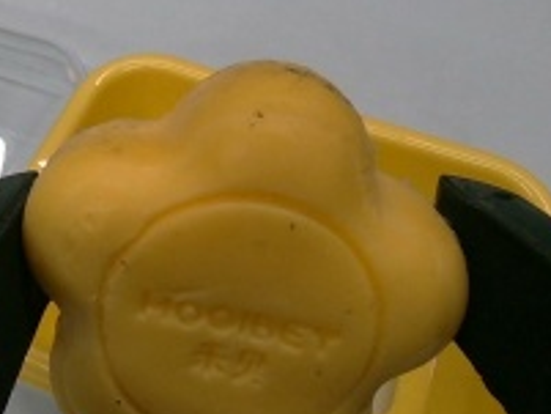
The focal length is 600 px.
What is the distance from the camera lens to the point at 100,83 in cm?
15.7

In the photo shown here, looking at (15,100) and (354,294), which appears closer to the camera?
(354,294)

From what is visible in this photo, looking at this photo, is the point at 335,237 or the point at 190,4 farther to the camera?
the point at 190,4

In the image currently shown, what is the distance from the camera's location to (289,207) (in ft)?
0.22

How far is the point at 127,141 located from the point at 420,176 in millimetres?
107

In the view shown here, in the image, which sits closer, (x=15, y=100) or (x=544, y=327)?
(x=544, y=327)

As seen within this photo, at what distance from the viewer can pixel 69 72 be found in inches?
7.94

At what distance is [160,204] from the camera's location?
0.07 m

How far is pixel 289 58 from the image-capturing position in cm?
21.5

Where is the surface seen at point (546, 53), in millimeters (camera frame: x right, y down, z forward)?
(96, -55, 228)

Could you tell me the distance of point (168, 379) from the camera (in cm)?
7.2

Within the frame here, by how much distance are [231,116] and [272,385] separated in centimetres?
3.3

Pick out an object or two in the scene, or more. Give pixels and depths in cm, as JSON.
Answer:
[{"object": "yellow flower-shaped soap", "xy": [239, 270], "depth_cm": 6.9}]

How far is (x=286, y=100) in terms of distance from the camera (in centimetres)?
6.9

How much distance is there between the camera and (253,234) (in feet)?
0.22

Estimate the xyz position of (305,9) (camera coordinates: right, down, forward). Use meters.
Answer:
(0.011, -0.075, 0.227)

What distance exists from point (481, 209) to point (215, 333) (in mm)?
43
